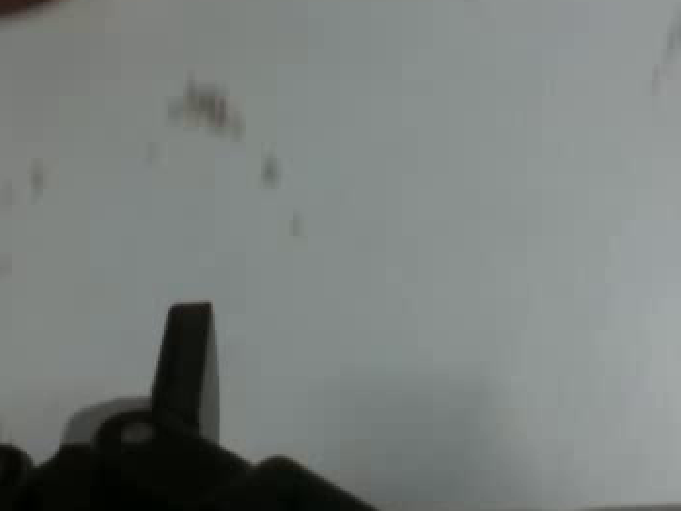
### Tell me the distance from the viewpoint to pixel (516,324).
12.1in

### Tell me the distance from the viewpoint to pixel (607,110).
12.5in

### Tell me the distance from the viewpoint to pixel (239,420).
11.8in

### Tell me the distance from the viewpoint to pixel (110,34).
12.4in

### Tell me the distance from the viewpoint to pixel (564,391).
12.0in

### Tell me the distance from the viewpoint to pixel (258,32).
12.5in

